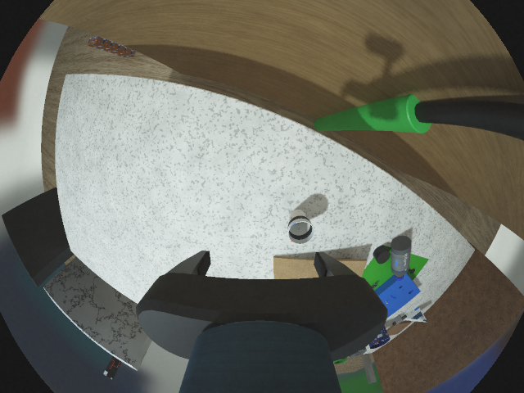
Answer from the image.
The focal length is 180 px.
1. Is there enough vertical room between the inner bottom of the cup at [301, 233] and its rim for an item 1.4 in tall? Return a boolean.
True
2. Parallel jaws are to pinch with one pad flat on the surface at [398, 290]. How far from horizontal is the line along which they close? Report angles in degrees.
89
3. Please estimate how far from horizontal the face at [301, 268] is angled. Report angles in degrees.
10
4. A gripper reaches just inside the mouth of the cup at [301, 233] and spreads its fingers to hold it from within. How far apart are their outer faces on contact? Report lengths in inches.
1.8
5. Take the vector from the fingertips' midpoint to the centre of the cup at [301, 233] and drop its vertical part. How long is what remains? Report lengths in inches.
3.4
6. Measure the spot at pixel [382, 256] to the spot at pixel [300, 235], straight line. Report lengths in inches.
9.4
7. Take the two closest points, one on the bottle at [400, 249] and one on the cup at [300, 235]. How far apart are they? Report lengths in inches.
9.3
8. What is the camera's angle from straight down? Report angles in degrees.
20
